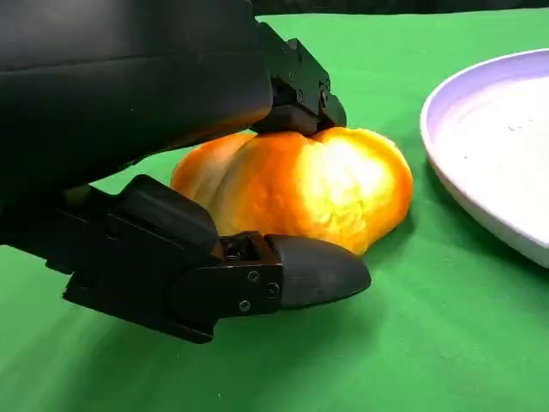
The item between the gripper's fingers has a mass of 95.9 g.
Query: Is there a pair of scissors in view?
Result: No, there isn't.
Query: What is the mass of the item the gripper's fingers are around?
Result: Its mass is 95.9 g.
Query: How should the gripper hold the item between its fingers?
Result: It should squeeze gently, so the item isn't crushed or dented.
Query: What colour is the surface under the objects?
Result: The surface is green.
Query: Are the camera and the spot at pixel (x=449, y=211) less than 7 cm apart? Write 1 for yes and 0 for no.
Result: 0
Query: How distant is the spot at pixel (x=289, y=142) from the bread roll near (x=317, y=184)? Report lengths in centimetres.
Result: 1.9
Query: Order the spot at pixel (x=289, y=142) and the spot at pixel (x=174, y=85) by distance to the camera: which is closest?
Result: spot at pixel (x=174, y=85)
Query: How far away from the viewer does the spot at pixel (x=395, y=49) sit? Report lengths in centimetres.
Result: 33.0
